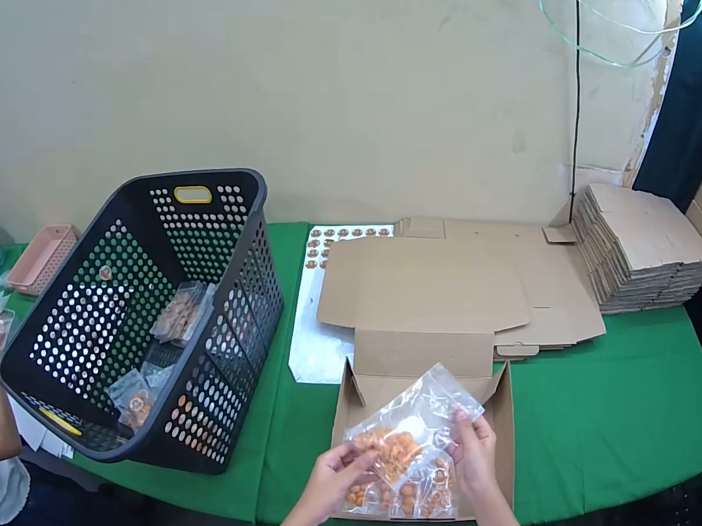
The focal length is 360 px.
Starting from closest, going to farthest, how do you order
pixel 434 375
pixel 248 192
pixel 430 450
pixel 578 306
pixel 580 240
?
pixel 430 450, pixel 434 375, pixel 248 192, pixel 578 306, pixel 580 240

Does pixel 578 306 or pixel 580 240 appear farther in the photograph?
pixel 580 240

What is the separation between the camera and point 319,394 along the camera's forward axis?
2.542 ft

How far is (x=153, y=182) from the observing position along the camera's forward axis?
2.399 feet

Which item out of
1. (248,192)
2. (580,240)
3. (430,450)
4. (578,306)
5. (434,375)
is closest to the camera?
(430,450)

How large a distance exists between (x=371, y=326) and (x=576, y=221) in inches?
28.04

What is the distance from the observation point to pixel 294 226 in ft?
3.412

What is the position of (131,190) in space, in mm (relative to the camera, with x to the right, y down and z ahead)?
(-511, -170, 720)

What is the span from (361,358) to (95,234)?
0.669 metres

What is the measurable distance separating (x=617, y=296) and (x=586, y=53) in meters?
0.597

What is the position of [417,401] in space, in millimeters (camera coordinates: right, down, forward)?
(91, 188, 460)

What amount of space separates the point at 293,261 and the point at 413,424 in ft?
2.018

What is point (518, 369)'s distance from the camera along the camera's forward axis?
0.698 meters

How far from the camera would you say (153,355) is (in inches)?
31.82

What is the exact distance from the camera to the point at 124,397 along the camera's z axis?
2.259 feet

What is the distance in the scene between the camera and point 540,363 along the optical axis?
691mm

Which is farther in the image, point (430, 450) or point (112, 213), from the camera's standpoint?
point (112, 213)

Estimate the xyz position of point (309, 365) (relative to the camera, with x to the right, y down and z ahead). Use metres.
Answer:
(-0.092, 0.226, 0.772)

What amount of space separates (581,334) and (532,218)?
0.404 metres

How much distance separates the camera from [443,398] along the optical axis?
46.4 centimetres

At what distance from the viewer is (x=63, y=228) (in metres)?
1.183

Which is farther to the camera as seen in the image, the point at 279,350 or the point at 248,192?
the point at 279,350

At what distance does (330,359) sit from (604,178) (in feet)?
3.002
